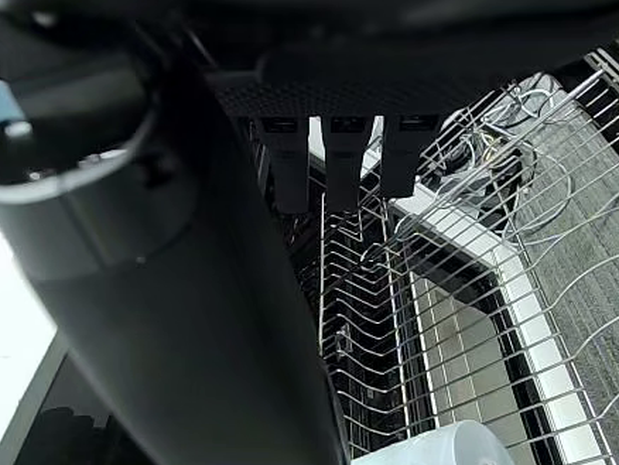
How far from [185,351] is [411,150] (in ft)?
0.285

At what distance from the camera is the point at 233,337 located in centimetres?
6.3

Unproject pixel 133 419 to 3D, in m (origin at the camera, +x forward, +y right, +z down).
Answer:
(0.067, -0.028, 0.029)

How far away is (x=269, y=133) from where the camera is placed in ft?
0.383

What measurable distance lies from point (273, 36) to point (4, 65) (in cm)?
3.0

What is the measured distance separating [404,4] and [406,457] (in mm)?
311

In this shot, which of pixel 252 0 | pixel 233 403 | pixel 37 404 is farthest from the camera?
pixel 37 404

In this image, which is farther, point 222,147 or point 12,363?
point 12,363

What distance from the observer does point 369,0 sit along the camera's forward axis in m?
0.045

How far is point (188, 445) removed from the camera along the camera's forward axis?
0.230 ft

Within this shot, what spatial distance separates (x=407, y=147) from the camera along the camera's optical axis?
12.0cm

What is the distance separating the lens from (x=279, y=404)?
0.070m

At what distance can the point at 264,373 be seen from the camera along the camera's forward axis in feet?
0.220

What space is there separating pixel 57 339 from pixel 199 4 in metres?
0.269

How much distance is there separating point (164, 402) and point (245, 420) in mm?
13

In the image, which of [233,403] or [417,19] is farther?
[233,403]

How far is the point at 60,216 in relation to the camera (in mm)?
50

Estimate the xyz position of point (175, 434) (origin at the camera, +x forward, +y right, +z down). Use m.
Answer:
(0.068, -0.022, 0.033)

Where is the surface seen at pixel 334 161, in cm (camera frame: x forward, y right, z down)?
(13.9, 0.8, -2.3)

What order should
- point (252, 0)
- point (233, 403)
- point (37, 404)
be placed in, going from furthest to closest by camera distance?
point (37, 404), point (233, 403), point (252, 0)

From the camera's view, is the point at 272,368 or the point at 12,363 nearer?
the point at 272,368

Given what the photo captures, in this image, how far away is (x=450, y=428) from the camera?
288mm
